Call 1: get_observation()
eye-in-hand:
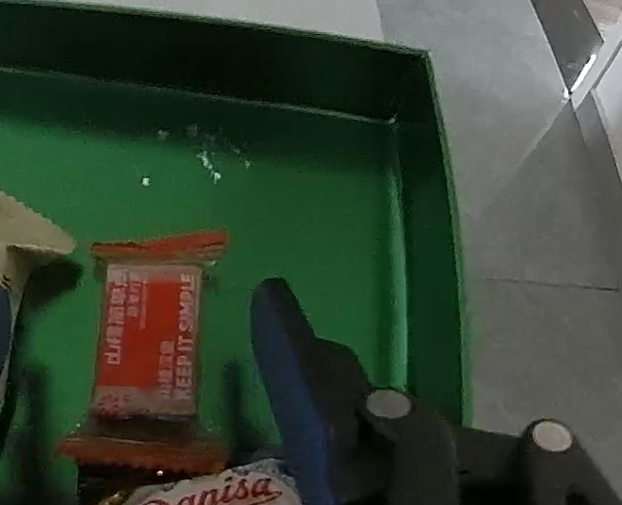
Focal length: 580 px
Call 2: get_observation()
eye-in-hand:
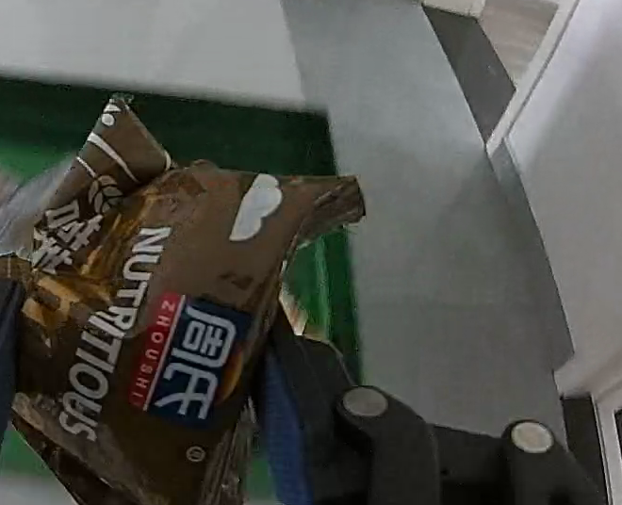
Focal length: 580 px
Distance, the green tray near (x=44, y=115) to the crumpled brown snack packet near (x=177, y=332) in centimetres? 26.9 cm
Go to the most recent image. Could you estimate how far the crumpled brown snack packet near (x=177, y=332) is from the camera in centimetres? 9.4 cm
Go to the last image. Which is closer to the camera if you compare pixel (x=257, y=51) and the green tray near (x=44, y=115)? the green tray near (x=44, y=115)
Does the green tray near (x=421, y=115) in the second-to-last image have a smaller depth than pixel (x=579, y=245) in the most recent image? yes
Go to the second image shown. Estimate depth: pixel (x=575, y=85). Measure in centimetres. 132.3 cm
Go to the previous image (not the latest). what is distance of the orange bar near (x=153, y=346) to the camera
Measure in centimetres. 12.8 cm
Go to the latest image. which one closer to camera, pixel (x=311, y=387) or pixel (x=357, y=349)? pixel (x=311, y=387)
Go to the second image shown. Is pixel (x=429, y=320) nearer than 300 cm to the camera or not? yes
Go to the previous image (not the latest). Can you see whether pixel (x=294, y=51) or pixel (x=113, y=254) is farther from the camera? pixel (x=294, y=51)
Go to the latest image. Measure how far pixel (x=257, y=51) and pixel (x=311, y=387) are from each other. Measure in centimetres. 36.6 cm
